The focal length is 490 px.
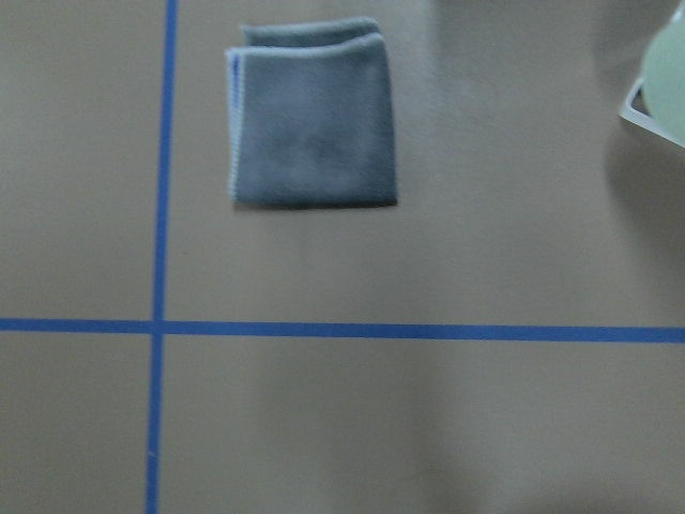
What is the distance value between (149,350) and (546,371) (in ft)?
0.998

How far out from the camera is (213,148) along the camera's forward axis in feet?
1.361

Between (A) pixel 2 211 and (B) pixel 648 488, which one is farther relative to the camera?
(A) pixel 2 211

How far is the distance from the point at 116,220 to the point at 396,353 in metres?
0.268

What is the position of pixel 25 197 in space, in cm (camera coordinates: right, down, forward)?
(-29.7, -5.4, 45.9)

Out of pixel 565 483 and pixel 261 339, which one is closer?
pixel 565 483

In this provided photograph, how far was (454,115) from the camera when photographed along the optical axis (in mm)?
367

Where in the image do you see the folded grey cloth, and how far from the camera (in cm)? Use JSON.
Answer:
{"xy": [310, 114], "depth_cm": 40.0}

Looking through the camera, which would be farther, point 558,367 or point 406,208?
point 406,208

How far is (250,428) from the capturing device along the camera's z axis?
375 millimetres

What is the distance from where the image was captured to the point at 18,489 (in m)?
0.421

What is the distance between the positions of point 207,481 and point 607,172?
0.367m

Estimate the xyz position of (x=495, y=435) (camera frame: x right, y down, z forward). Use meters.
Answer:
(0.101, 0.121, 0.332)

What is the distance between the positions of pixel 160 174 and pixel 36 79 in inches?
6.93

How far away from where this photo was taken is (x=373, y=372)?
1.173 feet

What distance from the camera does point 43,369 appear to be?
0.429 m

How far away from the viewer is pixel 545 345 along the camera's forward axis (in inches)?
13.05

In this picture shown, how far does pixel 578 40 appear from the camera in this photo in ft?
1.150
